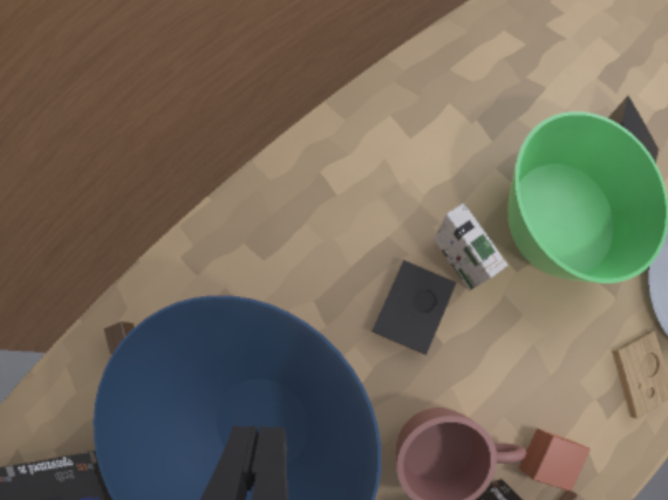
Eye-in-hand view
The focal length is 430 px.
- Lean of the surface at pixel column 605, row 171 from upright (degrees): 13°
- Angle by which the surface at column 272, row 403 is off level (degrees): 0°
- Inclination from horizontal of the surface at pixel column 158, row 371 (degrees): 60°
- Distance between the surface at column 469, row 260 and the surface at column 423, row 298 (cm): 6 centimetres
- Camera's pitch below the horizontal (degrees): 76°
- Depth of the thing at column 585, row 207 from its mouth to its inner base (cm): 8 centimetres
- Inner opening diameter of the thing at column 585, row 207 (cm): 15 centimetres
